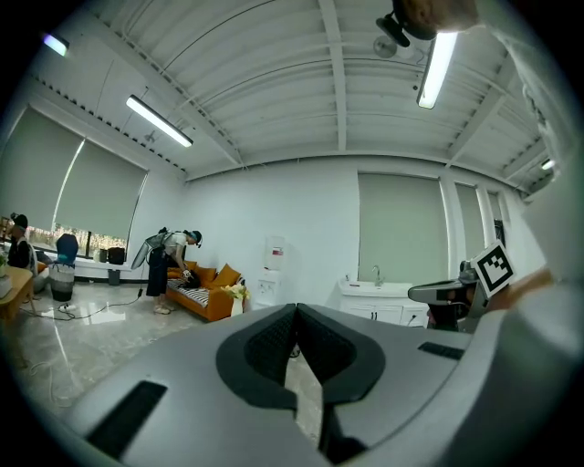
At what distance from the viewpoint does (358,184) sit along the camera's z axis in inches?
74.22

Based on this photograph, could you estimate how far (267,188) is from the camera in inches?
90.60

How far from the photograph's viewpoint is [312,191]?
6.759 feet

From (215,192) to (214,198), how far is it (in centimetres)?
13.3

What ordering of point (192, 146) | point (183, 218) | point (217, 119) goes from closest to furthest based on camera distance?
point (217, 119), point (192, 146), point (183, 218)

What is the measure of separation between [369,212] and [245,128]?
230.7 cm

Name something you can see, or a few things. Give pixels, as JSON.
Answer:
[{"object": "orange sofa", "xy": [208, 295]}]

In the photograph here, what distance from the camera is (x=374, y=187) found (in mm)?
1931

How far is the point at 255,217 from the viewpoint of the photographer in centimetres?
225.3

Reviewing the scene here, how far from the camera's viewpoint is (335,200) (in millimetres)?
1939

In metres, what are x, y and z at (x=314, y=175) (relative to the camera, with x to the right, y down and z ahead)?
(0.306, -0.962, 2.105)

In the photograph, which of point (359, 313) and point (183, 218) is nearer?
point (359, 313)

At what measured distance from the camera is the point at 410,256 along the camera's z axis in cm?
161.3

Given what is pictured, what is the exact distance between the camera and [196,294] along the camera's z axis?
1629mm

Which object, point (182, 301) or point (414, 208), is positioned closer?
point (182, 301)

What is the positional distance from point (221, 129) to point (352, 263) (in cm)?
284.4

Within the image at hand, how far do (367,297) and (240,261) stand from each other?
1.900m

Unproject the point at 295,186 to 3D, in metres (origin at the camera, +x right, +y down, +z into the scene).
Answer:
(-0.001, -0.792, 2.163)
